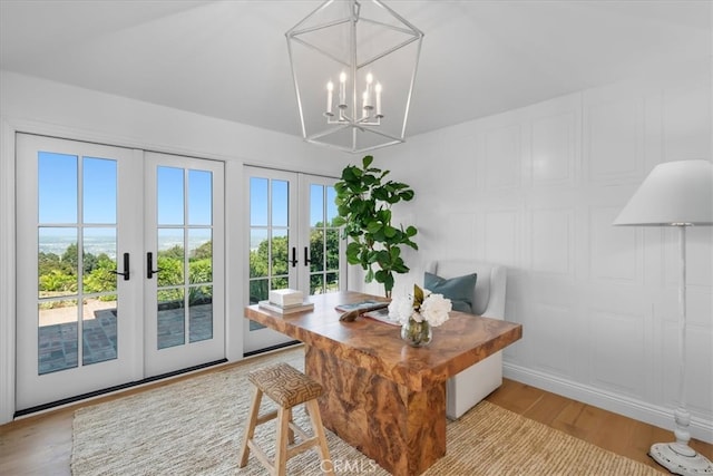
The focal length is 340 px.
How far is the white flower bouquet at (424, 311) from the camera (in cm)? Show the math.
Opposite edges: (441, 294), (403, 340)
True span ≈ 25.2 cm
Apparent span = √((441 - 403)² + (340 - 294)²) = 60 px
Depth = focal length · true span / apparent span = 340 · 25.2 / 60 = 142.8 cm
